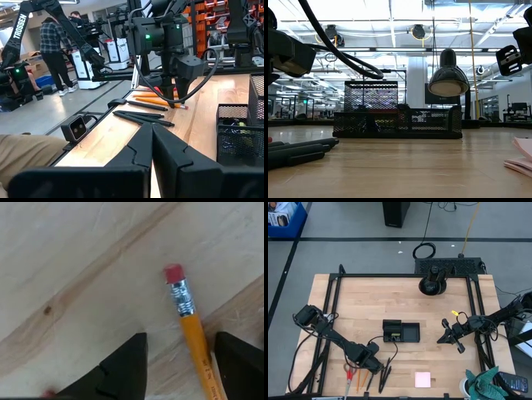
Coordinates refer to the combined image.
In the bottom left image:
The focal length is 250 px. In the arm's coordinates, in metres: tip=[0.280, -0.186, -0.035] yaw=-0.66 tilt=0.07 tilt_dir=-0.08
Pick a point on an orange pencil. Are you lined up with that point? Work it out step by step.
Orange pencil: at (192, 328)
Spot straight below the gripper: (179, 340)
Error right in the image ≈ 0.002 m
Error up in the image ≈ 0.014 m
Image right, in the arm's axes = (cos(yaw), sin(yaw)) = (cos(-0.66), sin(-0.66)) = (0.790, -0.613)
Image up, in the arm's axes = (-sin(yaw), cos(yaw)) = (0.613, 0.790)
Move = error right × image right + error up × image up = 0.002 × (0.790, -0.613) + 0.014 × (0.613, 0.790) = (0.010, 0.010) m
New position = tip + move = (0.280, -0.186) + (0.010, 0.010) = (0.290, -0.176) m
Length of the move = √(0.010² + 0.010²) = 0.014 m
Lined up (within 0.02 m)? 0.014 < 0.02, so yes
